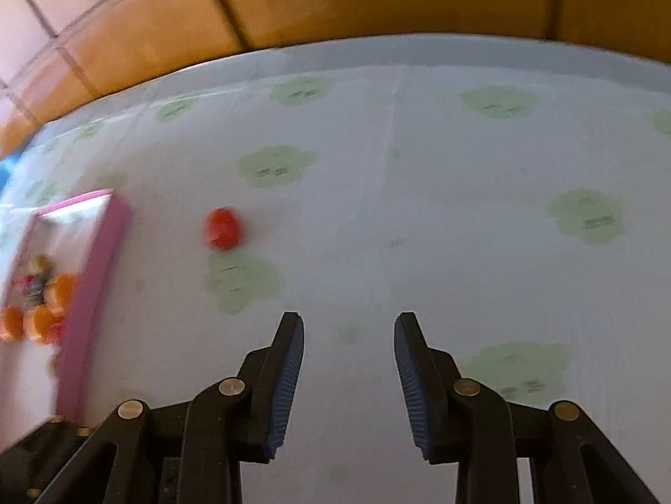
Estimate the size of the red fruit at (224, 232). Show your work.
Real size ≈ 3.1 cm
Endpoints: (224, 207), (224, 252)
Size in the image = 252 - 207 = 45 px
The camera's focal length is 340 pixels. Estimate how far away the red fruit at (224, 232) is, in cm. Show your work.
Distance = focal length * real size / size in the image = 340 * 3.1 / 45 = 23.4 cm
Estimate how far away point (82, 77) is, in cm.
46.1
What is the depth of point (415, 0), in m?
0.302
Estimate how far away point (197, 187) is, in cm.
27.2
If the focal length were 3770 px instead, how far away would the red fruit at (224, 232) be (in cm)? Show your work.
Distance = focal length * real size / size in the image = 3770 * 3.1 / 45 = 259.7 cm
